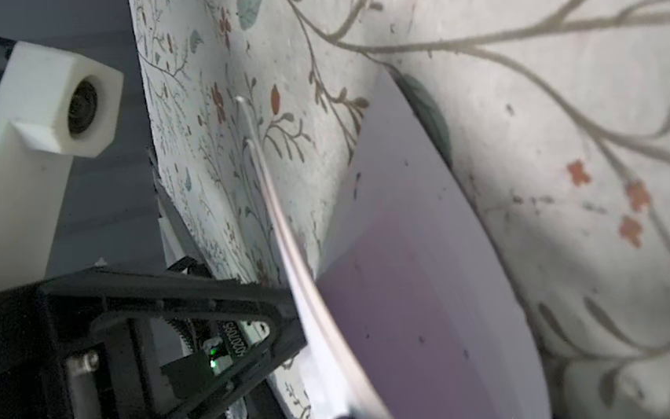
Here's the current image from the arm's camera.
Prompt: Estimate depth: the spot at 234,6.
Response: The distance from the camera to the spot at 234,6 is 20.4 centimetres.

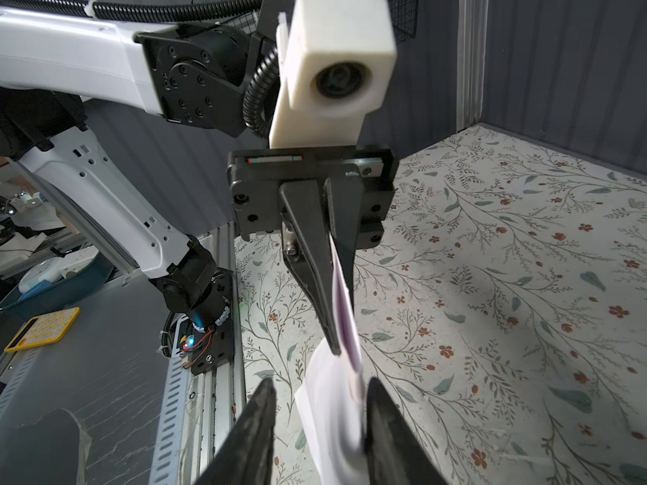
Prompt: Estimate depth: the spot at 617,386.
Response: The distance from the camera to the spot at 617,386 is 28.2 centimetres.

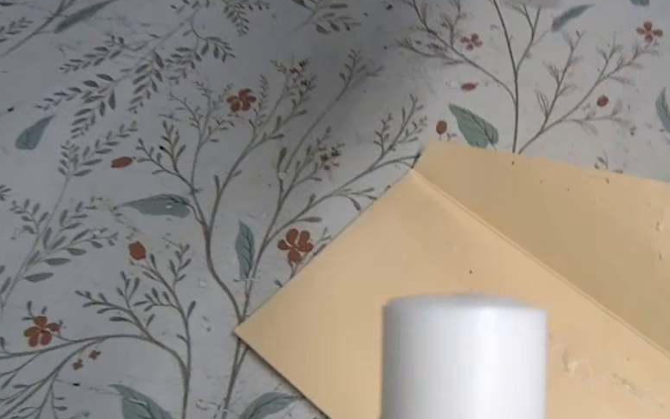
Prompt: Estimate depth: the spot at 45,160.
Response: The distance from the camera to the spot at 45,160 is 32.1 centimetres.

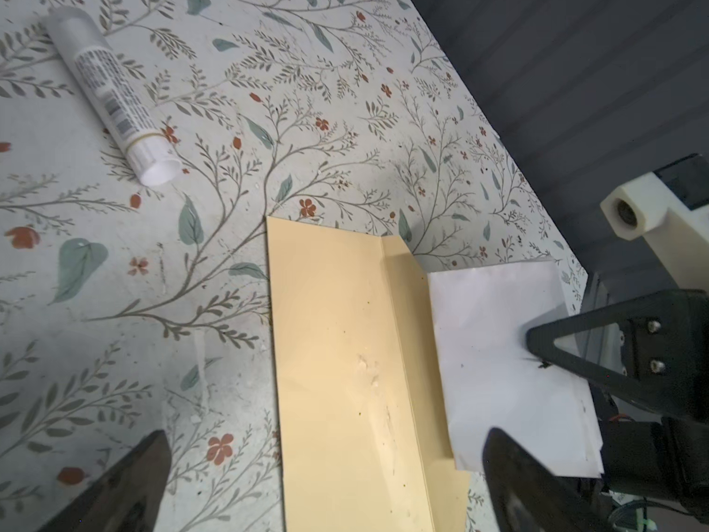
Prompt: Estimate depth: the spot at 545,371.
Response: The distance from the camera to the spot at 545,371 is 22.6 centimetres.

